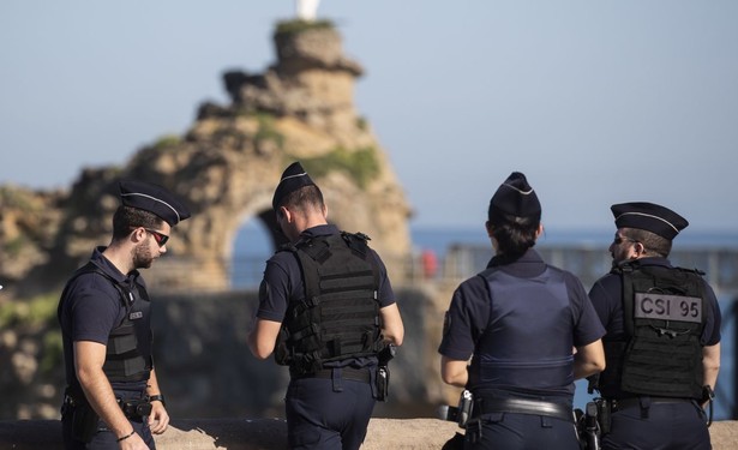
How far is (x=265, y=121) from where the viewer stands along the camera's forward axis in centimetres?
7919

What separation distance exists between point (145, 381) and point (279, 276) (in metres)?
0.81

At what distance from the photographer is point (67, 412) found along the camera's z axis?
11156 mm

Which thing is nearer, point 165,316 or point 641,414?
point 641,414

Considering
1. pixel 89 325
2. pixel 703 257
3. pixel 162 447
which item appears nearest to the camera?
pixel 89 325

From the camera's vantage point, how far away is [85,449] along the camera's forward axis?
36.1 ft

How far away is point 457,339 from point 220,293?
2347 inches

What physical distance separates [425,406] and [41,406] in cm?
1429

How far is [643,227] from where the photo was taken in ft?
41.3

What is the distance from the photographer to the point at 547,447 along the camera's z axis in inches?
433

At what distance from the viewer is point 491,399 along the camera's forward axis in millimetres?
11125

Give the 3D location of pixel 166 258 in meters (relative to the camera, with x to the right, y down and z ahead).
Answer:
(-6.18, 1.02, 76.19)

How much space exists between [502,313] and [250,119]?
68.9 meters

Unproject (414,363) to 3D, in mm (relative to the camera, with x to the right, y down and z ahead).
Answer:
(1246, 3771, 68375)

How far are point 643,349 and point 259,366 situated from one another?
58389 millimetres

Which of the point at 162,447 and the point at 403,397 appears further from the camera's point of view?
the point at 403,397

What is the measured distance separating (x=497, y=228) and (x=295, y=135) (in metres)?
68.2

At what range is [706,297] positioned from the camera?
12.5m

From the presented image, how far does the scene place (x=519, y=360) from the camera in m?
11.1

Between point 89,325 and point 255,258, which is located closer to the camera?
point 89,325

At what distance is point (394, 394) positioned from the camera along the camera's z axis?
68562 mm

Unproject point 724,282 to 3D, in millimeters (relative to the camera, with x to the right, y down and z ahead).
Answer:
(8882, 1440, 62562)

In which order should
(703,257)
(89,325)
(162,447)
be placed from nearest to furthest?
1. (89,325)
2. (162,447)
3. (703,257)
